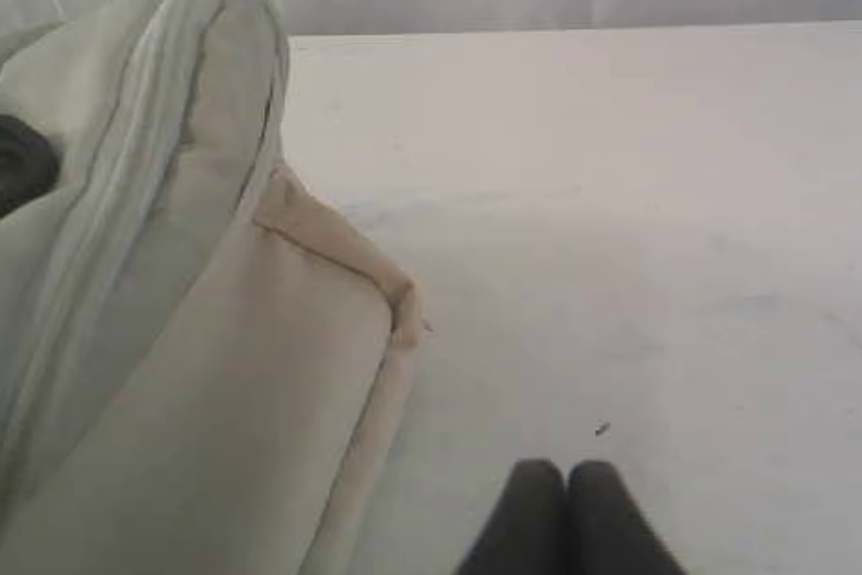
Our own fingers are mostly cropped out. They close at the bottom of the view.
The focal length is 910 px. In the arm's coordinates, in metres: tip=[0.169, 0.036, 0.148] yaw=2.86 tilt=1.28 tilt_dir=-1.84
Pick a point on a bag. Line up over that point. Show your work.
Bag: at (187, 346)
Going straight down, the gripper lands: below the image
Gap right in the image ~ -0.130 m
Gap up in the image ~ 0.174 m
Image right, in the arm's axes = (cos(yaw), sin(yaw)) = (cos(2.86), sin(2.86)) = (-0.961, 0.278)
Image up, in the arm's axes = (-sin(yaw), cos(yaw)) = (-0.278, -0.961)
Move = gap right * image right + gap up * image up = -0.130 * (-0.961, 0.278) + 0.174 * (-0.278, -0.961) = (0.077, -0.203) m
Goal = tip + move = (0.169, 0.036) + (0.077, -0.203) = (0.246, -0.167) m
Length of the move = sqrt(0.077**2 + (-0.203)**2) = 0.217 m
Lined up before moving (within 0.02 m)? 0.217 >= 0.02, so no
